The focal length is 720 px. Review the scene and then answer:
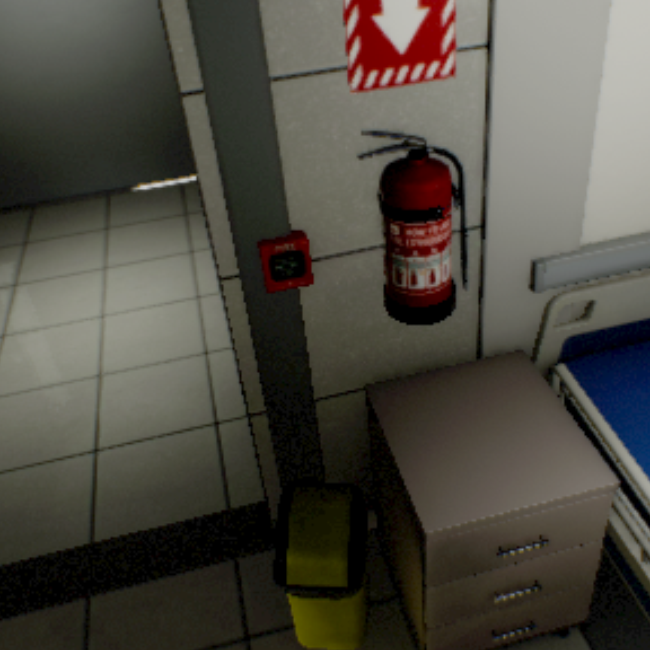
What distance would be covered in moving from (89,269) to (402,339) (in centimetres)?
266

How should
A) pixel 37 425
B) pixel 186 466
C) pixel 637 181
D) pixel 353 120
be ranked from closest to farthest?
pixel 353 120
pixel 637 181
pixel 186 466
pixel 37 425

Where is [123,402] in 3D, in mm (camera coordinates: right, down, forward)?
(-896, 343, 3270)

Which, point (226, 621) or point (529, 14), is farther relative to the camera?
point (226, 621)

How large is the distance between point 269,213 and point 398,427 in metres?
0.69

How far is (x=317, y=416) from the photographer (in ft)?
7.37

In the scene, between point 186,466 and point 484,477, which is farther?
point 186,466

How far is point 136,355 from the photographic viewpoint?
139 inches

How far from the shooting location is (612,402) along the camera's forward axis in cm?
207

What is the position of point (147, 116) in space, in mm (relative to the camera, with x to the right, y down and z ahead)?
(-1155, -1378, 4760)

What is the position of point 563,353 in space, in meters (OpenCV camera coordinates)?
(0.76, 0.09, 2.26)

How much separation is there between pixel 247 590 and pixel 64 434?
3.87 feet

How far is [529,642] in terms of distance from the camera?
7.21ft

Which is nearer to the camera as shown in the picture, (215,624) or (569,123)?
(569,123)

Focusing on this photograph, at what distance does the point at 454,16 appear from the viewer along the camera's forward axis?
5.33ft

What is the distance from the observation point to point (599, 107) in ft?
6.04

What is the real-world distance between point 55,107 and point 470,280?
354 centimetres

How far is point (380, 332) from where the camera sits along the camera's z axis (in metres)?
2.11

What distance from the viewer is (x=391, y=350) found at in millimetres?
2160

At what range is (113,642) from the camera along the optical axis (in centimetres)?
235

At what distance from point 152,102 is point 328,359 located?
10.6 ft

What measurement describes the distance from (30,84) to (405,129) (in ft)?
11.6

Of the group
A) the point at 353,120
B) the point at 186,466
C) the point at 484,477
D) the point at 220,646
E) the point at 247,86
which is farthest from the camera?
the point at 186,466
